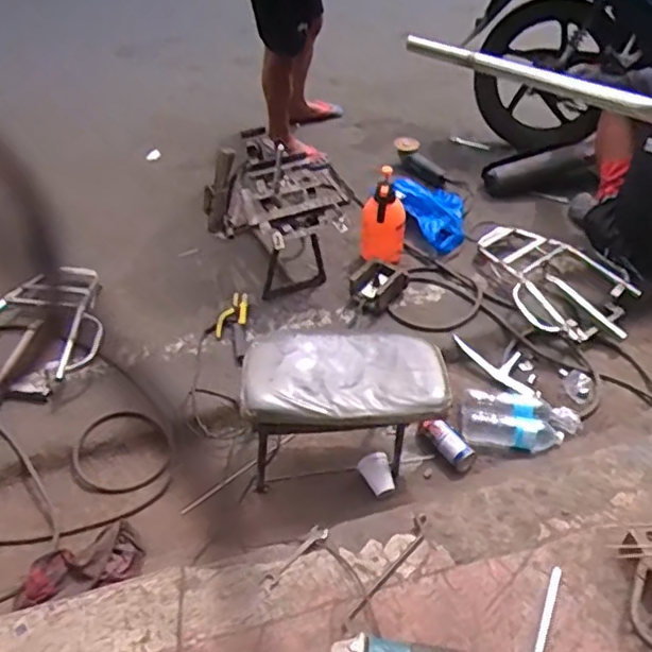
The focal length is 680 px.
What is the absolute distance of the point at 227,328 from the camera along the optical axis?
2095 millimetres

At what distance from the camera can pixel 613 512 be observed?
4.815 feet

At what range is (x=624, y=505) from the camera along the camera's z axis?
4.846 ft

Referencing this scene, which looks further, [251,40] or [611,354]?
[251,40]

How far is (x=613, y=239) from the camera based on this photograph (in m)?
2.093

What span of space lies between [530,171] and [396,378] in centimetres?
129.8

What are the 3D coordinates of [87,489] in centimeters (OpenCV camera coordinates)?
(-62.9, 43.0, 178.2)

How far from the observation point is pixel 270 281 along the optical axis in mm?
2214

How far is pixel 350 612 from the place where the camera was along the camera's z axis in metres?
1.339

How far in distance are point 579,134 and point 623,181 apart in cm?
70.7

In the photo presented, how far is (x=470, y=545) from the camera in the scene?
4.759ft

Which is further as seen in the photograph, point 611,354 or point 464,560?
point 611,354

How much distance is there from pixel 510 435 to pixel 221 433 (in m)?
0.783

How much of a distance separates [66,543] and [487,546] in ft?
3.313

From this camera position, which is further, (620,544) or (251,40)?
(251,40)

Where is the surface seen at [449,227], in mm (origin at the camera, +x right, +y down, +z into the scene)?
(429, -341, 2343)

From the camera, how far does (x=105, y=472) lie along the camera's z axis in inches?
71.08

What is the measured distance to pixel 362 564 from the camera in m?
1.417

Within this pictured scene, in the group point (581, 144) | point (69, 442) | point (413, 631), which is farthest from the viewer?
point (581, 144)

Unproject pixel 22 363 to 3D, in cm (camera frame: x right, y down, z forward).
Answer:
(-91.1, 11.3, 202.8)

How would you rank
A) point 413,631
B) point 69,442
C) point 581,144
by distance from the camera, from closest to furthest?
point 413,631 → point 69,442 → point 581,144

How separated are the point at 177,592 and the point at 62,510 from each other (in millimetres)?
497

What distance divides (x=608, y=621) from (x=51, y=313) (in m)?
1.805
